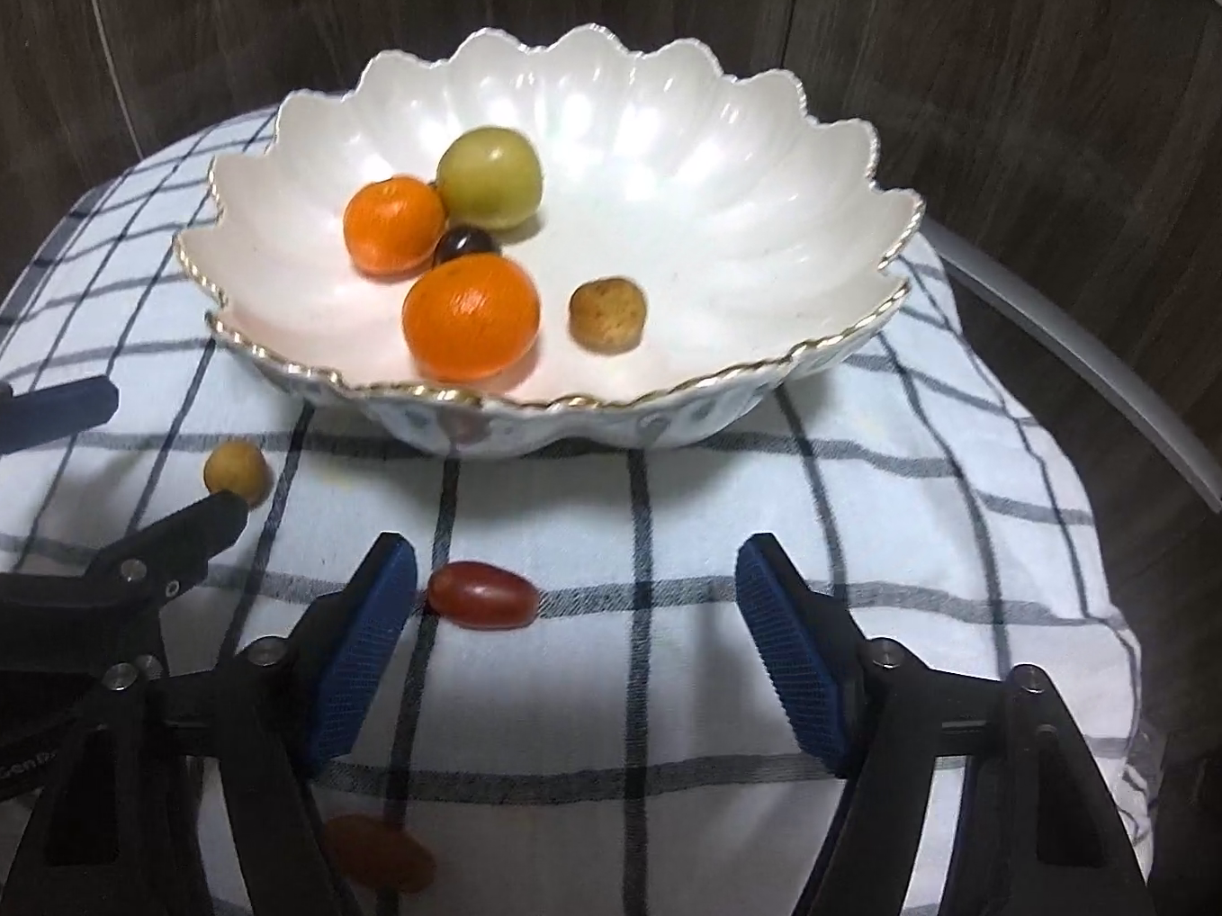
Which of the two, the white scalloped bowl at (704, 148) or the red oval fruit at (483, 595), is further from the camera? white scalloped bowl
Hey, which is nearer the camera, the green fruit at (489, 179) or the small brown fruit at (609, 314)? small brown fruit
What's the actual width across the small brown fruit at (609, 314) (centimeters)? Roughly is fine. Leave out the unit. 3
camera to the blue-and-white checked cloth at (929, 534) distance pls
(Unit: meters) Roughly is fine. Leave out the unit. 0.16
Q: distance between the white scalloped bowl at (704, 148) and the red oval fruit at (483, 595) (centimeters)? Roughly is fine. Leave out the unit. 25
